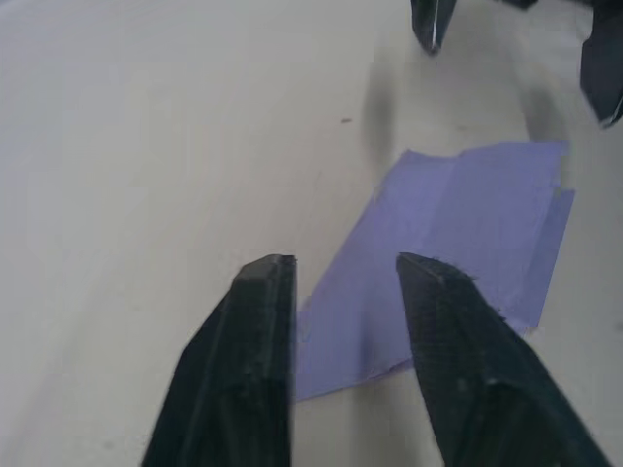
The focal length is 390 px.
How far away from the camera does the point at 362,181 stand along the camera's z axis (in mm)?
172

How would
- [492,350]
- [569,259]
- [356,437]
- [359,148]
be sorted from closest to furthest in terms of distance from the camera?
[492,350] < [356,437] < [569,259] < [359,148]

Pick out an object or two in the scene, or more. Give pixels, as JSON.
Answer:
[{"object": "sheet", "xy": [458, 253]}]

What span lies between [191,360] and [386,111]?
0.170 metres

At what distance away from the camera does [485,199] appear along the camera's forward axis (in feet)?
0.506

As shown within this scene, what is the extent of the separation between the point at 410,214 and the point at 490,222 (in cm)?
3.0

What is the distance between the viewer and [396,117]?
195 millimetres

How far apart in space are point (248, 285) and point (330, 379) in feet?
0.177

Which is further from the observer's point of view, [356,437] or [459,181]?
[459,181]

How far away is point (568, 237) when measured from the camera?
0.145 metres

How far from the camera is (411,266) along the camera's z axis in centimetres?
8.8

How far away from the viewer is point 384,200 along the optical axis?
15.8cm

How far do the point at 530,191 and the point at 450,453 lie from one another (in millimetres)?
122

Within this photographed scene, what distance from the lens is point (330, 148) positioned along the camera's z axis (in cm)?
18.3

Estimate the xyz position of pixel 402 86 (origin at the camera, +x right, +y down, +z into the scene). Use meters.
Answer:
(0.050, -0.080, 0.208)

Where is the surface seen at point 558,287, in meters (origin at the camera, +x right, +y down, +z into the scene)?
(0.087, 0.020, 0.134)

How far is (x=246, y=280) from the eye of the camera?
0.241ft

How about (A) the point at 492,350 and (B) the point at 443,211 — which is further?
(B) the point at 443,211
